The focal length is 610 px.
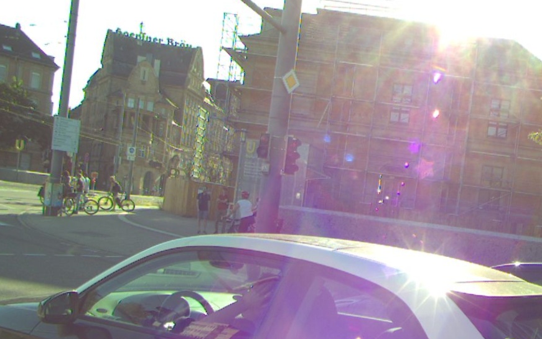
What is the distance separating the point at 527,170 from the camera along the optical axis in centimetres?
3595

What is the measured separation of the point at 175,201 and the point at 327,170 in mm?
9156

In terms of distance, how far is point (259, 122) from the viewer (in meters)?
39.3

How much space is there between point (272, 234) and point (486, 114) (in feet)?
120

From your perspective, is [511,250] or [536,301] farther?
[511,250]

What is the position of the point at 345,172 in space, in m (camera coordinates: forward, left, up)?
(37.38, -4.65, -0.17)

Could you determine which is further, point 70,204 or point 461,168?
point 461,168

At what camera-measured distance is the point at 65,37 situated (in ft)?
87.3

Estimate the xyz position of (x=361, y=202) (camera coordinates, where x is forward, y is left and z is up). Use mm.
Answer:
(37048, -5573, -1887)

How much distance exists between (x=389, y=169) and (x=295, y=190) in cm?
1527

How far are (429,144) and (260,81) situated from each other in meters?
11.3

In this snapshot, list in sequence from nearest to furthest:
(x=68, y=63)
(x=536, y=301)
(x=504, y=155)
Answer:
1. (x=536, y=301)
2. (x=68, y=63)
3. (x=504, y=155)

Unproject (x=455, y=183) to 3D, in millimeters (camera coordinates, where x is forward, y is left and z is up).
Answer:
(34931, -10845, -704)

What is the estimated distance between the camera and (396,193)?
1402 inches

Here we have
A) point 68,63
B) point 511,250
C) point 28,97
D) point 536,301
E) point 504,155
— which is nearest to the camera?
point 536,301

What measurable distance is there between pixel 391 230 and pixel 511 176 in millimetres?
19000

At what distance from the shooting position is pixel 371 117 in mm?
37333

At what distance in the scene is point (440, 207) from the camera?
3683 centimetres

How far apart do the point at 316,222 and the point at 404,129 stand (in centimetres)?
1738

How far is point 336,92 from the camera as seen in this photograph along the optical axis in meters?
38.6

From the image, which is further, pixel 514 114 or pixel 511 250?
pixel 514 114

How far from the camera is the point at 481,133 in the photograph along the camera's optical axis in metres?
36.7

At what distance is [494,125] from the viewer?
41.6m
